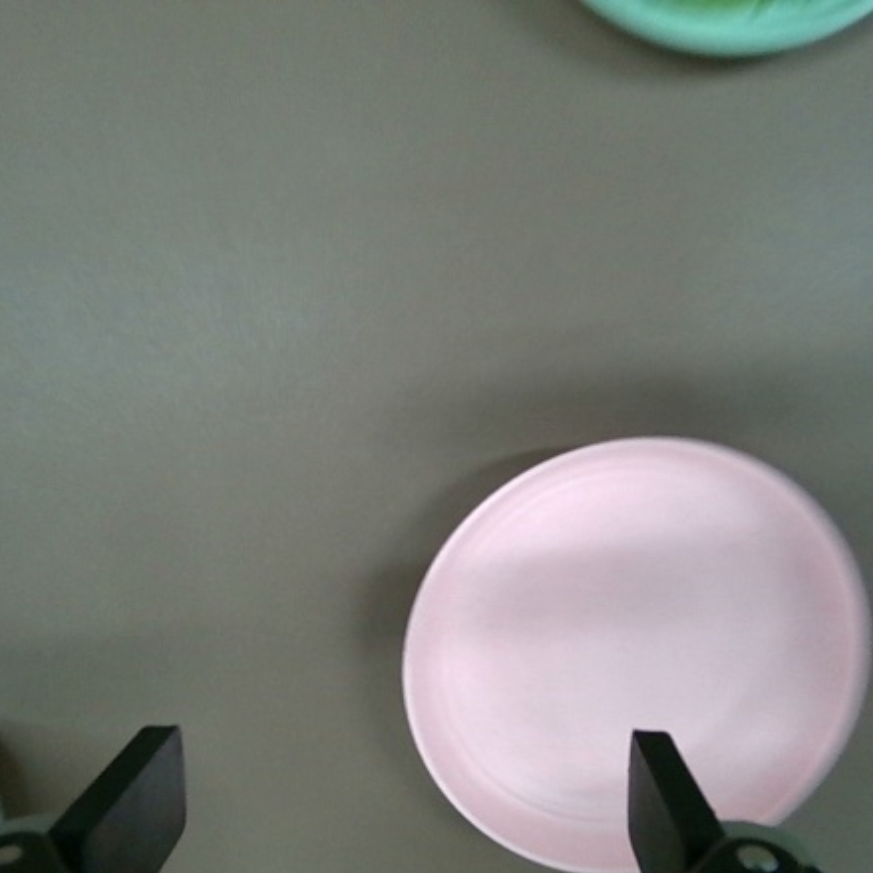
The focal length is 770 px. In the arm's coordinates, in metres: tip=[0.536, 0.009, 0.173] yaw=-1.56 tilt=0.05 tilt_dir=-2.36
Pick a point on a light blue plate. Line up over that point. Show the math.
Light blue plate: at (722, 30)
Going straight down, the gripper lands at: (416, 586)
Offset right in the picture ≈ 0.126 m
Offset up in the picture ≈ 0.223 m
Picture right, in the arm's axes = (cos(yaw), sin(yaw)) = (cos(-1.56), sin(-1.56)) = (0.011, -1.000)
Picture up, in the arm's axes = (-sin(yaw), cos(yaw)) = (1.000, 0.011)
Move = offset right × picture right + offset up × picture up = 0.126 × (0.011, -1.000) + 0.223 × (1.000, 0.011) = (0.224, -0.124) m
New position = tip + move = (0.536, 0.009) + (0.224, -0.124) = (0.760, -0.115) m
Length of the move = √(0.224² + (-0.124)²) = 0.256 m
Lined up before the move (within 0.02 m)? 0.256 ≥ 0.02, so no
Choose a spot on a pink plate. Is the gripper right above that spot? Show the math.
Pink plate: at (643, 581)
Going straight down, the gripper lands at: (416, 586)
Offset right in the picture ≈ 0.103 m
Offset up in the picture ≈ -0.005 m
Picture right, in the arm's axes = (cos(yaw), sin(yaw)) = (cos(-1.56), sin(-1.56)) = (0.011, -1.000)
Picture up, in the arm's axes = (-sin(yaw), cos(yaw)) = (1.000, 0.011)
Move = offset right × picture right + offset up × picture up = 0.103 × (0.011, -1.000) + (-0.005) × (1.000, 0.011) = (-0.004, -0.103) m
New position = tip + move = (0.536, 0.009) + (-0.004, -0.103) = (0.532, -0.094) m
Length of the move = √((-0.004)² + (-0.103)²) = 0.103 m
Lined up (within 0.02 m)? 0.103 ≥ 0.02, so no
